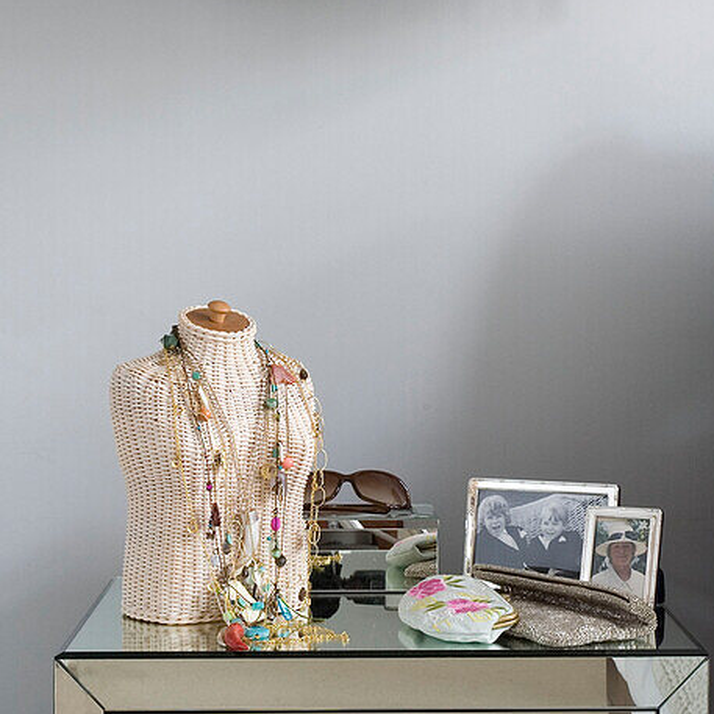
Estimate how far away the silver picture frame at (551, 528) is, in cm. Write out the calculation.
Opposite edges: (467, 497), (618, 505)
Actual size ≈ 17.4 cm
Size in the image = sqrt((618 - 467)^2 + (505 - 497)^2) = 151 px
Focal length ≈ 1370 px
Distance = focal length * actual size / size in the image = 1370 * 17.4 / 151 = 157.9 cm
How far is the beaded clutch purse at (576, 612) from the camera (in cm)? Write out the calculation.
Opposite edges: (475, 576), (652, 606)
Actual size ≈ 19.3 cm
Size in the image = sqrt((652 - 475)^2 + (606 - 576)^2) = 180 px
Distance = focal length * actual size / size in the image = 1370 * 19.3 / 180 = 146.9 cm
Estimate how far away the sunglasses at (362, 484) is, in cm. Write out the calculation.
Opposite edges: (305, 490), (409, 493)
Actual size ≈ 12.8 cm
Size in the image = sqrt((409 - 305)^2 + (493 - 490)^2) = 104 px
Distance = focal length * actual size / size in the image = 1370 * 12.8 / 104 = 168.6 cm
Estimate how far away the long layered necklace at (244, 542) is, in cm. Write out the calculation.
Opposite edges: (177, 326), (240, 651)
Actual size ≈ 35.1 cm
Size in the image = sqrt((240 - 177)^2 + (651 - 326)^2) = 331 px
Distance = focal length * actual size / size in the image = 1370 * 35.1 / 331 = 145.3 cm
